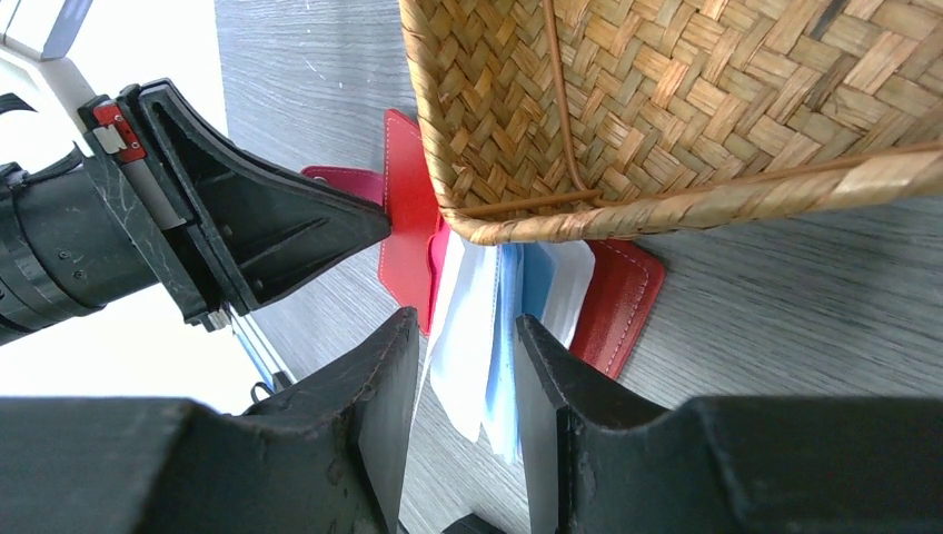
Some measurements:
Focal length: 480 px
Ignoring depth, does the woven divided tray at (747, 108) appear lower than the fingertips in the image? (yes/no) No
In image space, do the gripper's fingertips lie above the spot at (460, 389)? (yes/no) Yes
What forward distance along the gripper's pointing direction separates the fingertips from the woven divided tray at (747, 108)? 24mm
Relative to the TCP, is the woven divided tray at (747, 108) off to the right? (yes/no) Yes
